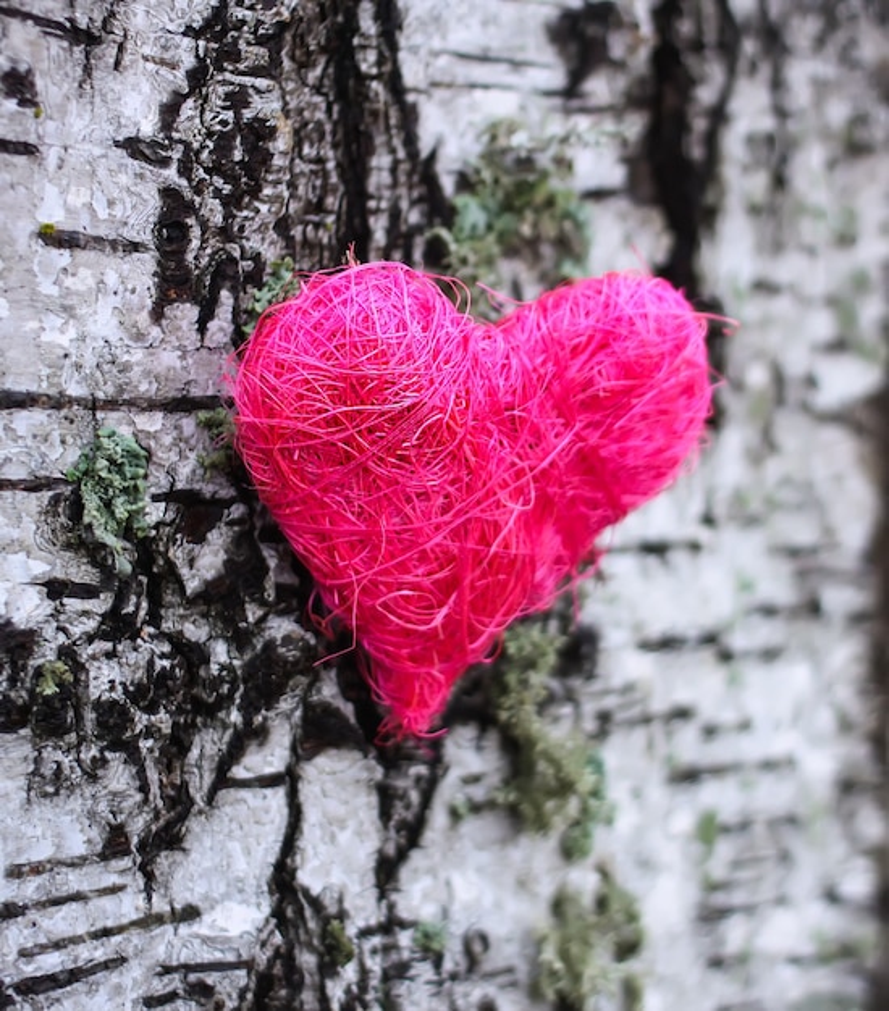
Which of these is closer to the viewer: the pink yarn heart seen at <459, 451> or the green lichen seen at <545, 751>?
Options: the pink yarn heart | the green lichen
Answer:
the pink yarn heart
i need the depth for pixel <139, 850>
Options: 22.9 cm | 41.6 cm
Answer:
22.9 cm
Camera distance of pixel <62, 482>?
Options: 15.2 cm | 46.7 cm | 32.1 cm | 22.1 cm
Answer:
22.1 cm
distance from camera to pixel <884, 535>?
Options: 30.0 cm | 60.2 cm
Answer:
30.0 cm
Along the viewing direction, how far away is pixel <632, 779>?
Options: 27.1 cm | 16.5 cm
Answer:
27.1 cm
